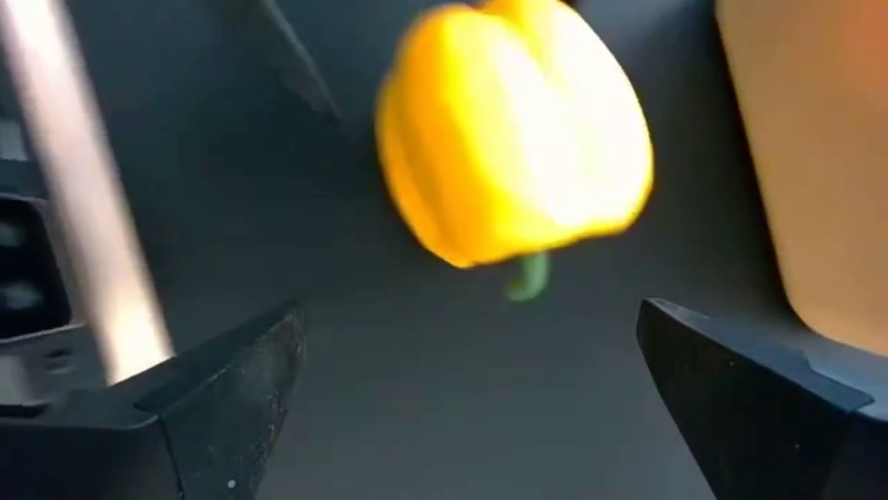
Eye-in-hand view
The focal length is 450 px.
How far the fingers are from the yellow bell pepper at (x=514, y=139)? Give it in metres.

0.046 m

